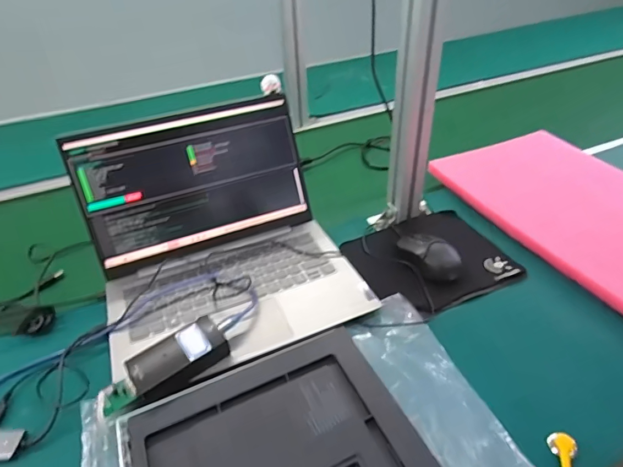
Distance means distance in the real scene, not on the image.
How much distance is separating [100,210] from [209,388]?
12.03 inches

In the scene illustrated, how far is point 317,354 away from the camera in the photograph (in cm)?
47.4

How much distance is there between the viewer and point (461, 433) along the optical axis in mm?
423

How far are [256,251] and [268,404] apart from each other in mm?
258

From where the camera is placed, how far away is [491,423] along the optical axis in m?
0.428

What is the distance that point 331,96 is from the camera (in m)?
1.211

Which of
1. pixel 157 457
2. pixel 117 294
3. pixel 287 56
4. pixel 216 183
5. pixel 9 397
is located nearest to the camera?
pixel 157 457

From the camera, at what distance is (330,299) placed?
1.816ft

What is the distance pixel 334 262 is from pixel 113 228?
0.315m

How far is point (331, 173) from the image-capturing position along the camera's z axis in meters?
0.944

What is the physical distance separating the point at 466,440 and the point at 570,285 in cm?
28.4

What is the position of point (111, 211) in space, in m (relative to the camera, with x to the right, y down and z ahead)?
(-0.280, -0.031, 0.597)

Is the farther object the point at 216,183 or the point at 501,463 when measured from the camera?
the point at 216,183

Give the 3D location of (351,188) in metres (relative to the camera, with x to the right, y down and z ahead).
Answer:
(0.087, -0.098, 0.933)

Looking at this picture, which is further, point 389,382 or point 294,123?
point 294,123

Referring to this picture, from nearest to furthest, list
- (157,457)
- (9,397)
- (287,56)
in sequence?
(157,457) < (9,397) < (287,56)

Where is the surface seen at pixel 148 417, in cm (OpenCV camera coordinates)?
(-16.3, 18.4, 42.6)

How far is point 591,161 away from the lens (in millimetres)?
750

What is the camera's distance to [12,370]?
0.499 meters

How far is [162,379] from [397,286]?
1.063 feet

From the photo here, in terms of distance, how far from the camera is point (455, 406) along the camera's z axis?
1.461 feet

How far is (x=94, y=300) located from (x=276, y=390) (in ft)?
0.995

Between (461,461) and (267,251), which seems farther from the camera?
(267,251)
